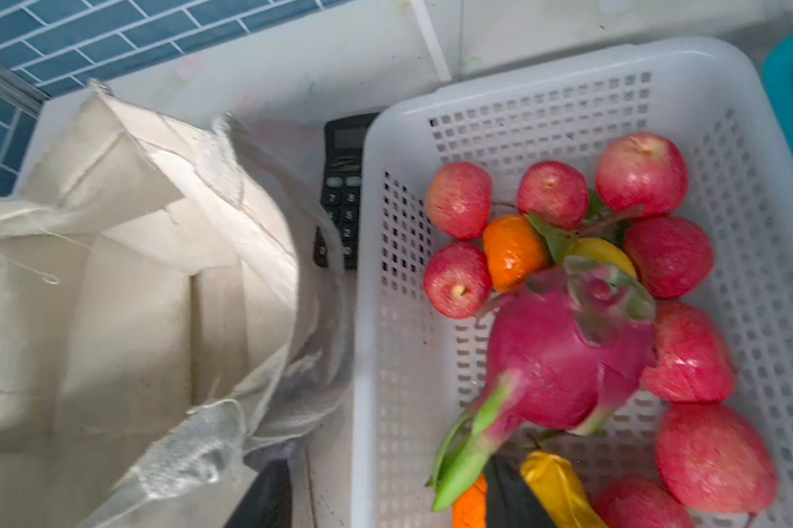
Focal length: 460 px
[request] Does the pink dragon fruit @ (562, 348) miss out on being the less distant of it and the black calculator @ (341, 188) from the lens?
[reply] no
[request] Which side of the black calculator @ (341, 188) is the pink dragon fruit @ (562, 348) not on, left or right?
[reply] left
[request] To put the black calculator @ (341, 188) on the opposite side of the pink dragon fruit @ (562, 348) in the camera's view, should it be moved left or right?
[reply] right
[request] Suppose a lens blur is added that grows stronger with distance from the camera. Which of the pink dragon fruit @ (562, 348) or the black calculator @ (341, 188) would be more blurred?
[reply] the black calculator
